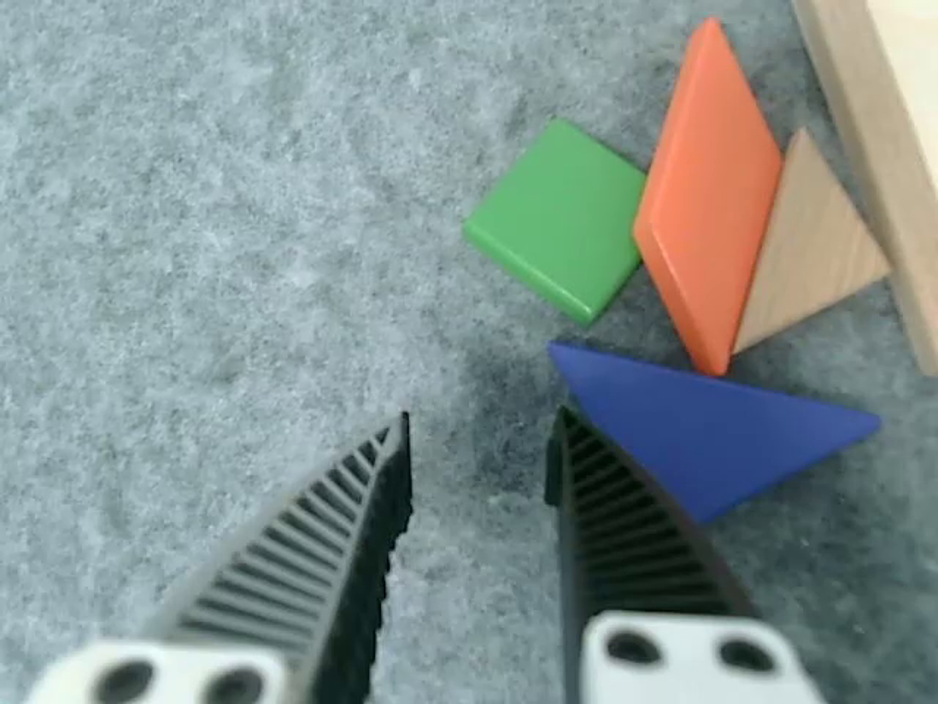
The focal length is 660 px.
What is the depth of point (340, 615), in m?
0.082
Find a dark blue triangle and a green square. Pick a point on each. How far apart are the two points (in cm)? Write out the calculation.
Dark blue triangle: at (705, 424), depth ≈ 12.2 cm
Green square: at (563, 220), depth ≈ 13.2 cm
Difference in the image plane ≈ 4.6 cm
Depth difference = 13.2 - 12.2 = 1.0 cm
Straight-line distance = sqrt(difference in the image plane^2 + depth difference^2) = sqrt(4.6^2 + 1.0^2) = 4.7 cm
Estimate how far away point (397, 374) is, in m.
0.148
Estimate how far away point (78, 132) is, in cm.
18.0
